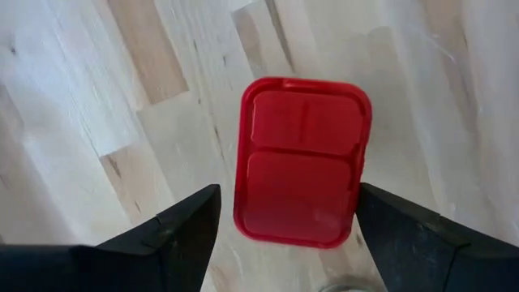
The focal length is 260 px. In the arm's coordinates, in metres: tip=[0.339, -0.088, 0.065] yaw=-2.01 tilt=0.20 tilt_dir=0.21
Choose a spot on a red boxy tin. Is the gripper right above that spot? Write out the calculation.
Red boxy tin: pixel (302, 161)
Going straight down, the gripper lands at: (285, 194)
Offset right in the image ≈ 0.007 m
Offset up in the image ≈ 0.016 m
Image right, in the arm's axes = (cos(yaw), sin(yaw)) = (cos(-2.01), sin(-2.01)) = (-0.425, -0.905)
Image up, in the arm's axes = (-sin(yaw), cos(yaw)) = (0.905, -0.425)
Move = offset right × image right + offset up × image up = 0.007 × (-0.425, -0.905) + 0.016 × (0.905, -0.425) = (0.012, -0.013) m
Target = tip + move = (0.339, -0.088) + (0.012, -0.013) = (0.351, -0.101) m
Distance to move = √(0.012² + (-0.013)²) = 0.018 m
Lined up (within 0.02 m)? 0.018 < 0.02, so yes
